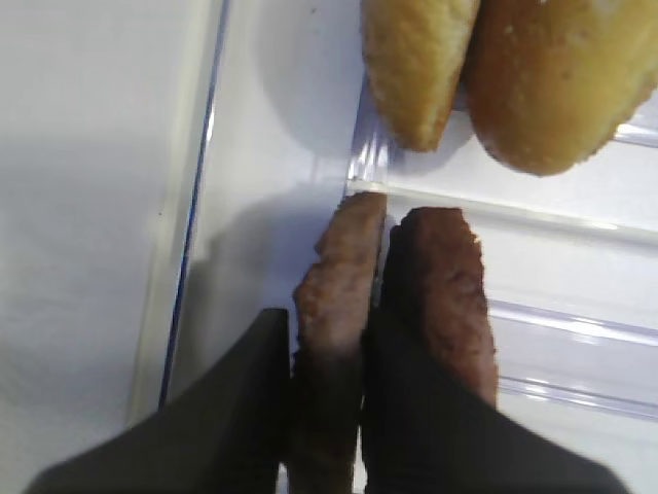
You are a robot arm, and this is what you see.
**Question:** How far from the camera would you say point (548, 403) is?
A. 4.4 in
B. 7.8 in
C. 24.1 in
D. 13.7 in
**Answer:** B

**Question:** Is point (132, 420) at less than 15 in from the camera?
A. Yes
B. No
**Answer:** A

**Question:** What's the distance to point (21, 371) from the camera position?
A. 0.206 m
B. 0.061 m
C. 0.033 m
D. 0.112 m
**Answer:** A

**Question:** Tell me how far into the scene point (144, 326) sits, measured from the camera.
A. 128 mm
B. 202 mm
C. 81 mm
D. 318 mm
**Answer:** B

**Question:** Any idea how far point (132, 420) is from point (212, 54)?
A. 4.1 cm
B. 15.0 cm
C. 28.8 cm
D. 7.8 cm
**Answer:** B

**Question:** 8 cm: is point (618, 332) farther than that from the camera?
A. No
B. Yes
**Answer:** B

